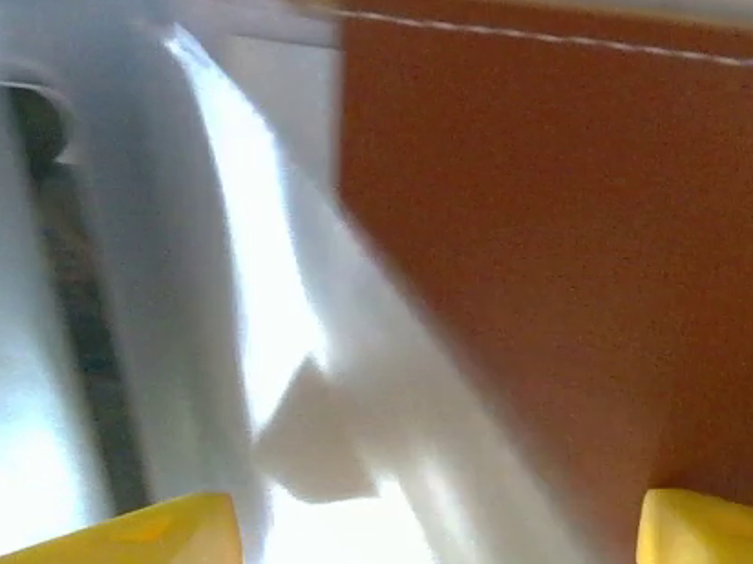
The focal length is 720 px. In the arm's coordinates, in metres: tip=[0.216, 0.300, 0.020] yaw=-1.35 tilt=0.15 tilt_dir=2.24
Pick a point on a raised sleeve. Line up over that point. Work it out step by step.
Raised sleeve: at (234, 276)
Going straight down, the gripper lands at: (440, 512)
Gap right in the image: about -0.023 m
Gap up in the image: about 0.035 m
Image right, in the arm's axes = (cos(yaw), sin(yaw)) = (cos(-1.35), sin(-1.35)) = (0.219, -0.976)
Image up, in the arm's axes = (-sin(yaw), cos(yaw)) = (0.976, 0.219)
Move = gap right * image right + gap up * image up = -0.023 * (0.219, -0.976) + 0.035 * (0.976, 0.219) = (0.029, 0.030) m
New position = tip + move = (0.216, 0.300) + (0.029, 0.030) = (0.245, 0.330) m
Length of the move = sqrt(0.029^2 + 0.030^2) = 0.042 m
Lined up before moving (within 0.02 m)? 0.042 >= 0.02, so no
